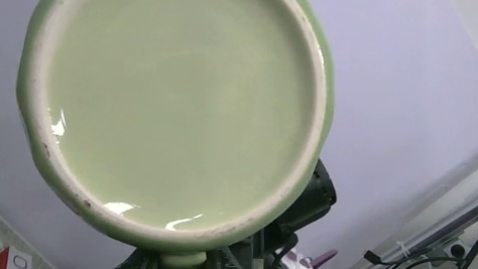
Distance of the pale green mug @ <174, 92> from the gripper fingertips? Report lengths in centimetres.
roughly 6.5 cm
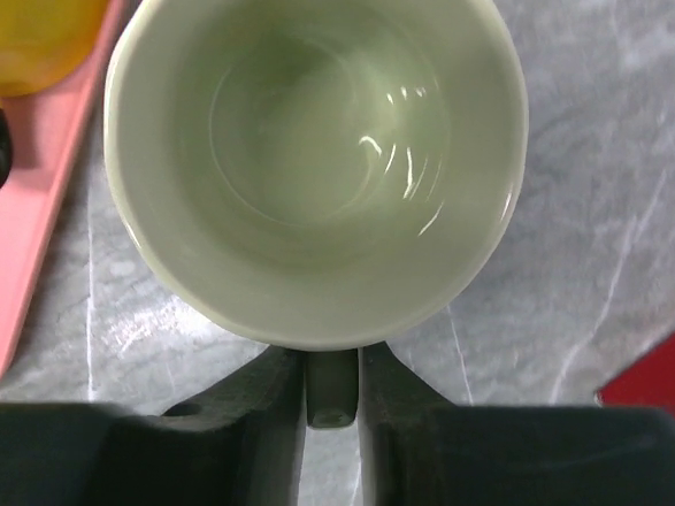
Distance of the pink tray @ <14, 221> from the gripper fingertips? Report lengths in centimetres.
roughly 13.2 cm
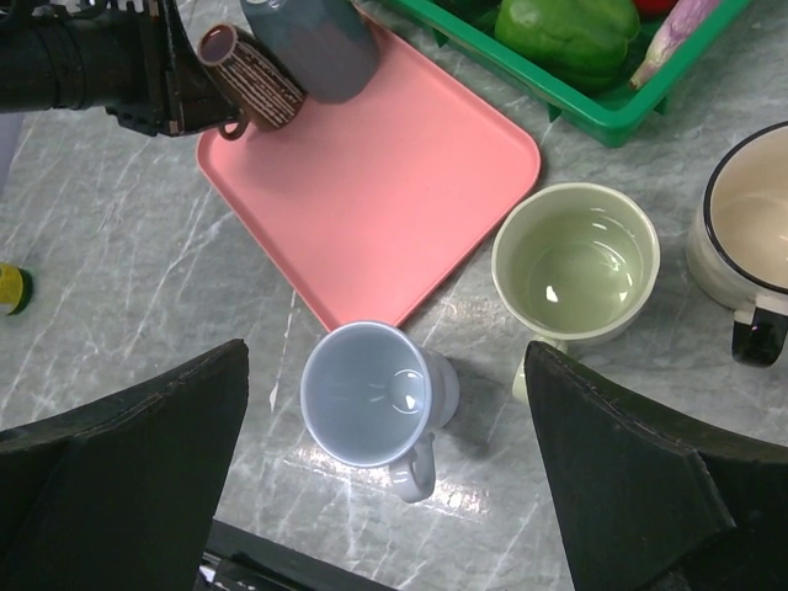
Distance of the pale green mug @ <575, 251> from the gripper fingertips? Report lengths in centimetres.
roughly 23.4 cm
